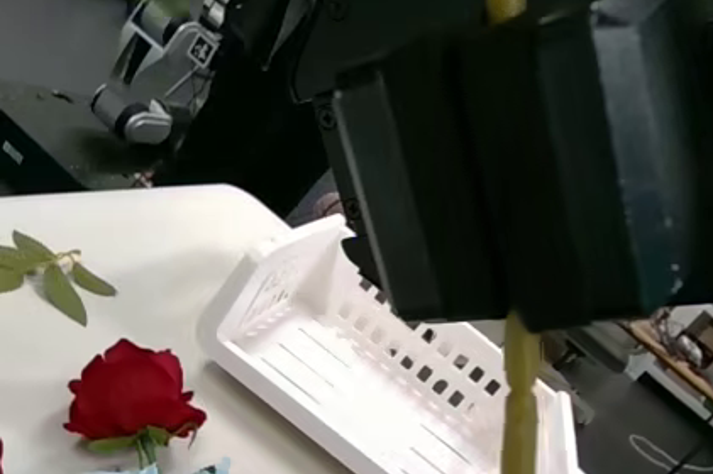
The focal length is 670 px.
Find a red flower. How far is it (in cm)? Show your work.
Position in the image: (122, 391)
Edge pixels: (132, 344), (136, 435)
Span in the image = √((136 - 132)² + (435 - 344)²) = 91 px
True span ≈ 6.2 cm
Distance = focal length × true span / span in the image = 670 × 6.2 / 91 = 45.6 cm
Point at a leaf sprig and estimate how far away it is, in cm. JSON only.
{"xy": [58, 275], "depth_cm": 57.5}
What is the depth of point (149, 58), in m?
2.19
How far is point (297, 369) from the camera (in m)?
0.70
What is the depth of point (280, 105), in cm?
160.7
